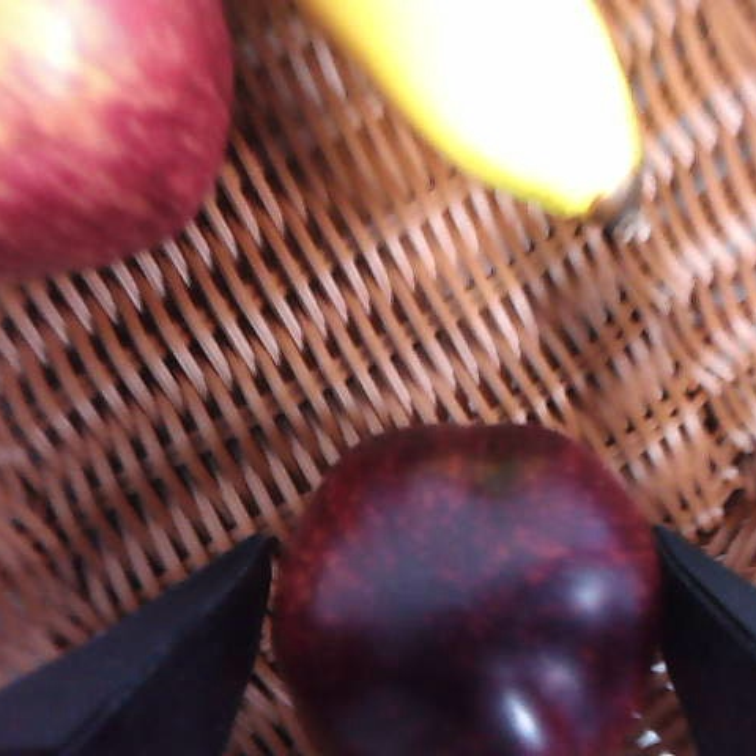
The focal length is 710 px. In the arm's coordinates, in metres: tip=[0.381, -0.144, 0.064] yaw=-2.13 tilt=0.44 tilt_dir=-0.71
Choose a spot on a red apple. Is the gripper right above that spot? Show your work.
Red apple: pixel (73, 128)
Going straight down, the gripper lands at: (466, 550)
Gap right in the image: about -0.050 m
Gap up in the image: about 0.057 m
Image right, in the arm's axes = (cos(yaw), sin(yaw)) = (cos(-2.13), sin(-2.13)) = (-0.531, -0.848)
Image up, in the arm's axes = (-sin(yaw), cos(yaw)) = (0.848, -0.531)
Move = gap right * image right + gap up * image up = -0.050 * (-0.531, -0.848) + 0.057 * (0.848, -0.531) = (0.075, 0.012) m
New position = tip + move = (0.381, -0.144) + (0.075, 0.012) = (0.456, -0.132) m
Length of the move = sqrt(0.075^2 + 0.012^2) = 0.076 m
Lined up (within 0.02 m)? 0.076 >= 0.02, so no
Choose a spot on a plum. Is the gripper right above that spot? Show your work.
Plum: pixel (465, 599)
Going straight down, the gripper lands at: (466, 550)
Gap right in the image: about -0.002 m
Gap up in the image: about -0.001 m
Image right, in the arm's axes = (cos(yaw), sin(yaw)) = (cos(-2.13), sin(-2.13)) = (-0.531, -0.848)
Image up, in the arm's axes = (-sin(yaw), cos(yaw)) = (0.848, -0.531)
Move = gap right * image right + gap up * image up = -0.002 * (-0.531, -0.848) + (-0.001) * (0.848, -0.531) = (0.000, 0.002) m
New position = tip + move = (0.381, -0.144) + (0.000, 0.002) = (0.381, -0.142) m
Length of the move = sqrt(0.000^2 + 0.002^2) = 0.002 m
Lined up (within 0.02 m)? 0.002 < 0.02, so yes
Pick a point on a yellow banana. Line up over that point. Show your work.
Yellow banana: pixel (496, 87)
Going straight down, the gripper lands at: (466, 550)
Gap right in the image: about 0.005 m
Gap up in the image: about 0.075 m
Image right, in the arm's axes = (cos(yaw), sin(yaw)) = (cos(-2.13), sin(-2.13)) = (-0.531, -0.848)
Image up, in the arm's axes = (-sin(yaw), cos(yaw)) = (0.848, -0.531)
Move = gap right * image right + gap up * image up = 0.005 * (-0.531, -0.848) + 0.075 * (0.848, -0.531) = (0.061, -0.044) m
New position = tip + move = (0.381, -0.144) + (0.061, -0.044) = (0.442, -0.188) m
Length of the move = sqrt(0.061^2 + (-0.044)^2) = 0.075 m
Already lined up (within 0.02 m)? 0.075 >= 0.02, so no
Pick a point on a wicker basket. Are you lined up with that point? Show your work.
Wicker basket: pixel (419, 331)
Going straight down, the gripper lands at: (466, 550)
Gap right in the image: about -0.007 m
Gap up in the image: about 0.042 m
Image right, in the arm's axes = (cos(yaw), sin(yaw)) = (cos(-2.13), sin(-2.13)) = (-0.531, -0.848)
Image up, in the arm's axes = (-sin(yaw), cos(yaw)) = (0.848, -0.531)
Move = gap right * image right + gap up * image up = -0.007 * (-0.531, -0.848) + 0.042 * (0.848, -0.531) = (0.039, -0.016) m
New position = tip + move = (0.381, -0.144) + (0.039, -0.016) = (0.420, -0.160) m
Length of the move = sqrt(0.039^2 + (-0.016)^2) = 0.042 m
Lined up (within 0.02 m)? 0.042 >= 0.02, so no
